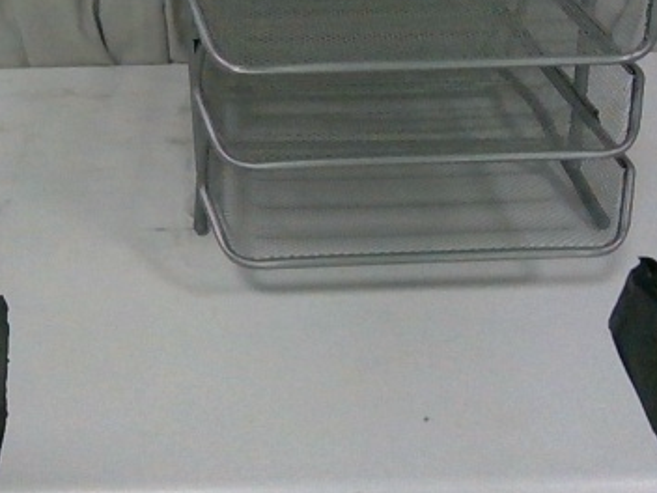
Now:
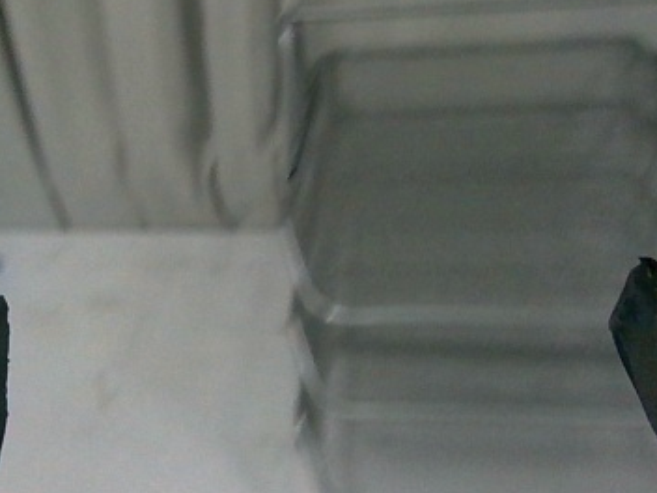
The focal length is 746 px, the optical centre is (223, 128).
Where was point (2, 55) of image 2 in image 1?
out of view
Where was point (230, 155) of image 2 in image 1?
out of view
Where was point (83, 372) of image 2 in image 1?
out of view
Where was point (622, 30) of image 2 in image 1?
out of view
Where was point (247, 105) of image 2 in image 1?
out of view
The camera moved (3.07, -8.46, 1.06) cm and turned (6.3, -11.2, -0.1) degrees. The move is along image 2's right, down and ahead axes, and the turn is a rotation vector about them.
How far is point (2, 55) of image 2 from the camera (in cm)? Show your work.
In image 1: out of view, so can't triangulate
Depth by eye ≈ 69.0 cm
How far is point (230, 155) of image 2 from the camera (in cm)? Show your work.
In image 1: out of view, so can't triangulate
Depth by eye ≈ 67.9 cm
